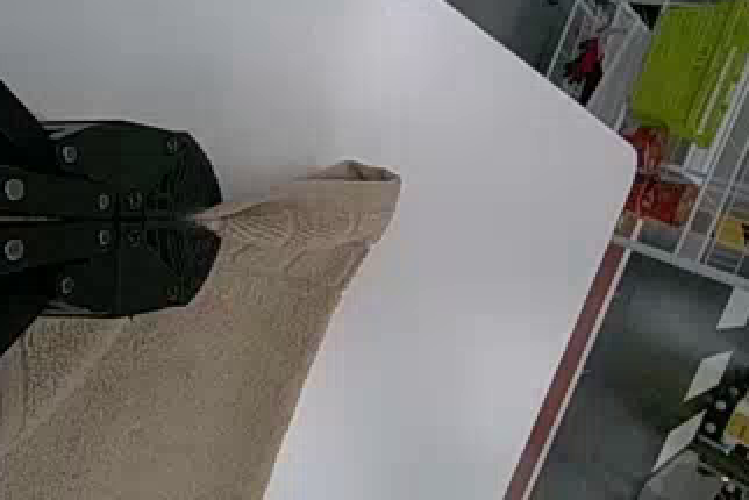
Where the towel at (143, 403) is the reference, is the lime-green plastic bin at (703, 36) right or left of it in the photo?
[A] left
[B] right
B

vertically in the picture, does the lime-green plastic bin at (703, 36) go down or up to reach the towel at (143, 403)?
[A] down
[B] up
A

Is the lime-green plastic bin at (703, 36) narrow enough to fit between fingers that open to 0.3 m?
[A] Yes
[B] No
A

